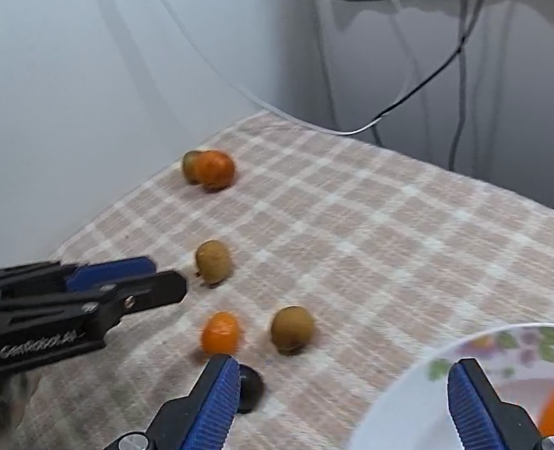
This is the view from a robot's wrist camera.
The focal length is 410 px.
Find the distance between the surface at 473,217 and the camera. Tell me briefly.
It's about 28.0 cm away.
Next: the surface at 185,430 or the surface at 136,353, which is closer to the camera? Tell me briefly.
That's the surface at 185,430.
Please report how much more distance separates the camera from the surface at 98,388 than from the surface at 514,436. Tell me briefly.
18.2 cm more distance.
